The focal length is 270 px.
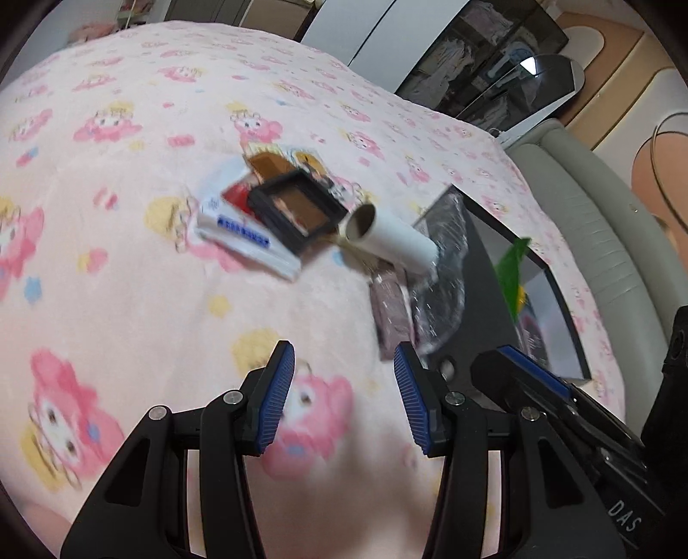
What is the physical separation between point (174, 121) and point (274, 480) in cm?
37.1

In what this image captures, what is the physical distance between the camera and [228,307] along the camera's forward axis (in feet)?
0.580

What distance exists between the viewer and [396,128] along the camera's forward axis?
0.646 meters

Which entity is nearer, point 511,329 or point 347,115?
point 511,329

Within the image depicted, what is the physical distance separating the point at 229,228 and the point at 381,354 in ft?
0.538

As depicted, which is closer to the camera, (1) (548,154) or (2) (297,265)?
(2) (297,265)

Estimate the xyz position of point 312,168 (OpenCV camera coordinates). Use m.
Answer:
(-0.038, -0.140, 0.309)

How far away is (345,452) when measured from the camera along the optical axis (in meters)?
0.158

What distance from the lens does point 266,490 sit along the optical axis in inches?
4.68

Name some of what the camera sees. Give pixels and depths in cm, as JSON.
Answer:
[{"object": "pink blanket", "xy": [129, 280], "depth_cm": 14.0}]

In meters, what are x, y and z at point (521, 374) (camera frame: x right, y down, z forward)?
(0.070, 0.037, 0.082)

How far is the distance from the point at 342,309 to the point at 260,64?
63.9cm

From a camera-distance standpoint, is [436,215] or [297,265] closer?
[297,265]

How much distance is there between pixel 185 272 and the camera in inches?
6.70

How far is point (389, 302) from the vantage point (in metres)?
0.250

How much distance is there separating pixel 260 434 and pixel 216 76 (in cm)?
53.6

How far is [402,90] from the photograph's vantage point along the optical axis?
5.060 feet

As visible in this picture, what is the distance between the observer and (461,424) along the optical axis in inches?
2.55
